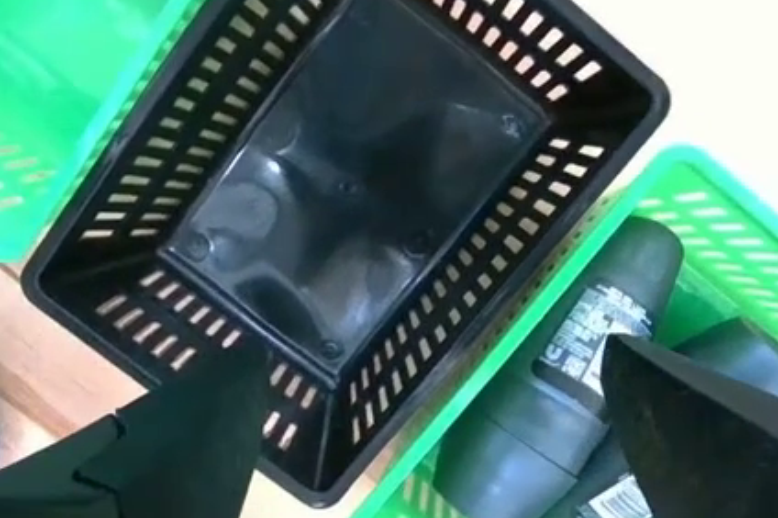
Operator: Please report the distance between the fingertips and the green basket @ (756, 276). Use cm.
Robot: ~13.4 centimeters
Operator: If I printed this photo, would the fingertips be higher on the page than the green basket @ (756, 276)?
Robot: no
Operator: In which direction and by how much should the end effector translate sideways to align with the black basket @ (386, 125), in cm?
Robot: 1.2 centimeters left
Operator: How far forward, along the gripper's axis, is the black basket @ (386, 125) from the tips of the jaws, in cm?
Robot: ~11.7 centimeters
